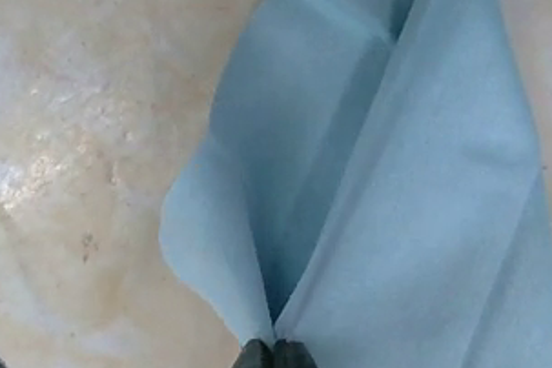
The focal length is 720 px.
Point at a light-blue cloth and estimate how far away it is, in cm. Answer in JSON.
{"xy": [359, 206], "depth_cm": 15.0}
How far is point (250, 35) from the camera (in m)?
0.142
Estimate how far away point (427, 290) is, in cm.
15.6
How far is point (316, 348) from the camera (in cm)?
15.5
